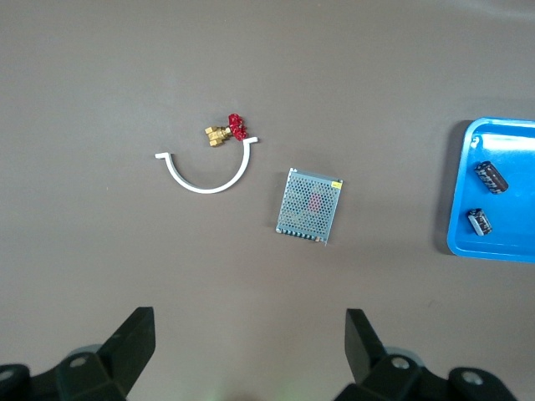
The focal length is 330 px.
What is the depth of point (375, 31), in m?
0.60
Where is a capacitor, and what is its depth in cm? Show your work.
Position in the image: (489, 175)
Opposite edges: (480, 163), (502, 192)
Apparent size = √((502 − 480)² + (192 − 163)²) = 36 px
Physical size ≈ 6.9 cm
Depth = focal length × physical size ÷ apparent size = 330 × 6.9 ÷ 36 = 63.2 cm
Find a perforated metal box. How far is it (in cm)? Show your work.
Position in the image: (311, 196)
Opposite edges: (301, 237), (316, 173)
Apparent size = √((316 − 301)² + (237 − 173)²) = 66 px
Physical size ≈ 12.5 cm
Depth = focal length × physical size ÷ apparent size = 330 × 12.5 ÷ 66 = 62.5 cm
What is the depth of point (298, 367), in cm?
69.6
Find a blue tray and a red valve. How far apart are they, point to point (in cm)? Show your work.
Blue tray: pixel (502, 141), depth ≈ 61.5 cm
Red valve: pixel (238, 129), depth ≈ 58.9 cm
Gap across the image ≈ 50.3 cm
Depth gap = 61.5 − 58.9 = 2.6 cm
Straight-line distance = √(gap across the image² + depth gap²) = √(50.3² + 2.6²) = 50.4 cm
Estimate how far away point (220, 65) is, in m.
0.61
